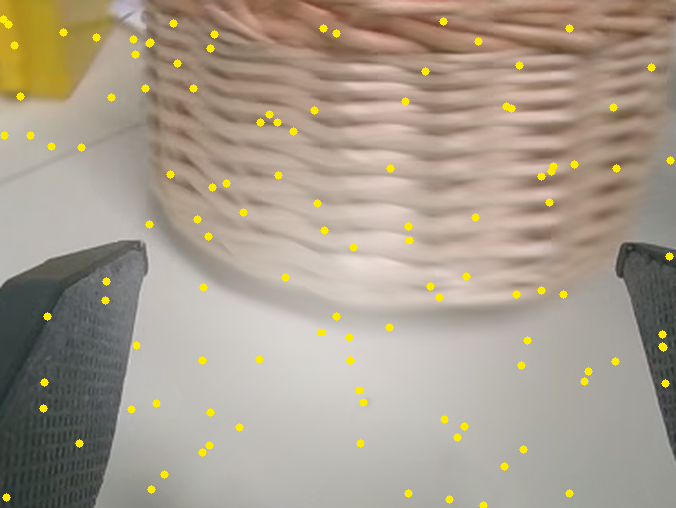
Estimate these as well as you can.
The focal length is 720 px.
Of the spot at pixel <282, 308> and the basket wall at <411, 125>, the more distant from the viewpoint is the spot at pixel <282, 308>.
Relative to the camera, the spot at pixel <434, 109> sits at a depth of 200 mm.
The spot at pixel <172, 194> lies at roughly 248 mm from the camera.
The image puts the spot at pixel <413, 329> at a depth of 253 mm.
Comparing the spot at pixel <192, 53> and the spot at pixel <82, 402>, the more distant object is the spot at pixel <192, 53>.
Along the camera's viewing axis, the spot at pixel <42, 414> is 68 mm out.
